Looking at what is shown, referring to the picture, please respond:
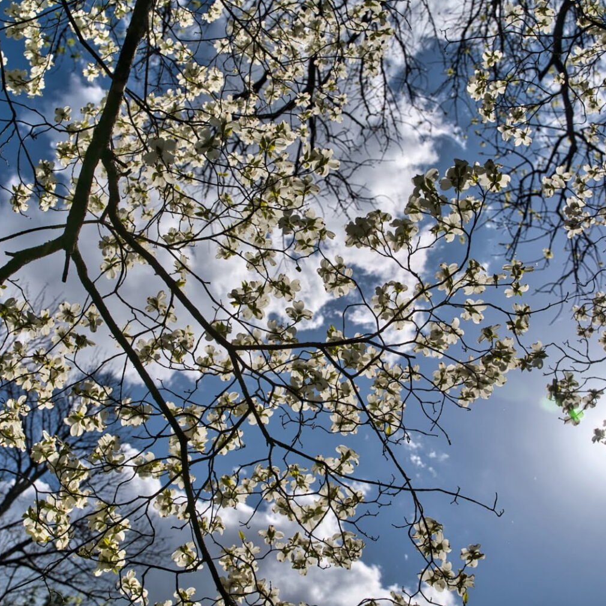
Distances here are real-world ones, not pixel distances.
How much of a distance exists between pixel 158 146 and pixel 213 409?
167 cm

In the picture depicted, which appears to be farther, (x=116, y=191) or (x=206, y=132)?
(x=116, y=191)

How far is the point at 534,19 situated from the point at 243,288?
3495 millimetres

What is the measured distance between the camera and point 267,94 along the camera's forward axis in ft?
15.8

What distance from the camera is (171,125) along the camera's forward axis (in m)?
3.93

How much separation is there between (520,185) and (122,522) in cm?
489

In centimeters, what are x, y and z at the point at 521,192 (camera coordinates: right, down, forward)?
(238, -120, 513)

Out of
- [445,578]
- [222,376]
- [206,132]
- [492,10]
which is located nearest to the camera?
[206,132]

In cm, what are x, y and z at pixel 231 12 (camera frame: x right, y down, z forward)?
(-49, -199, 323)

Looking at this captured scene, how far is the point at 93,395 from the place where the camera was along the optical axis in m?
2.86

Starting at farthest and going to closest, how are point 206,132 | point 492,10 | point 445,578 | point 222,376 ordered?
point 492,10, point 222,376, point 445,578, point 206,132

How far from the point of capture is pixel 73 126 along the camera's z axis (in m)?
3.56

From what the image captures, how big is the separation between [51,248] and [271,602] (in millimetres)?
2163

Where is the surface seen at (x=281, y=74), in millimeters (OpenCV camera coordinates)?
(-215, -2303, 4757)

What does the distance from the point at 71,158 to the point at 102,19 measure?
6.06 feet

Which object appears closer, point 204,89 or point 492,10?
point 204,89

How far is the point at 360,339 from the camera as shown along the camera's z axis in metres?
2.36

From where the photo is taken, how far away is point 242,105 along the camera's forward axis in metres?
4.36

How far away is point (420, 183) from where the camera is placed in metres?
2.23

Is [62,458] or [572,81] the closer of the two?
[62,458]

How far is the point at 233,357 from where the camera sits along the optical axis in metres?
2.57

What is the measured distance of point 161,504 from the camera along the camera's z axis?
9.61ft

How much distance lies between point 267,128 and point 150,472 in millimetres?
2513
